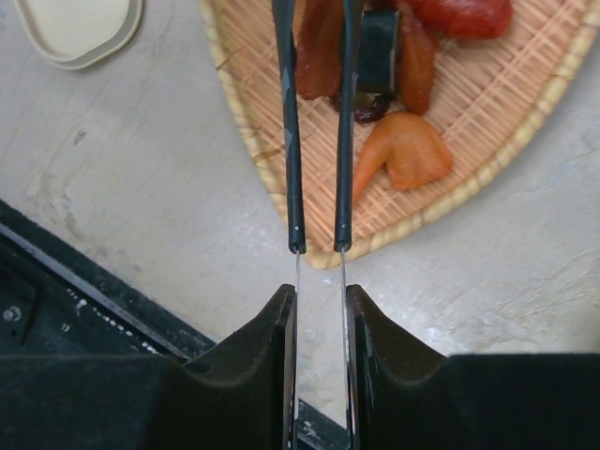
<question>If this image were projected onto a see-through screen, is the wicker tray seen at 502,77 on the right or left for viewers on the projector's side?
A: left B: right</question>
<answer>B: right</answer>
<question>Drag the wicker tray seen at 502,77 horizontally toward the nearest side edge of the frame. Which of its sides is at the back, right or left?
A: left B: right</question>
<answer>A: left</answer>
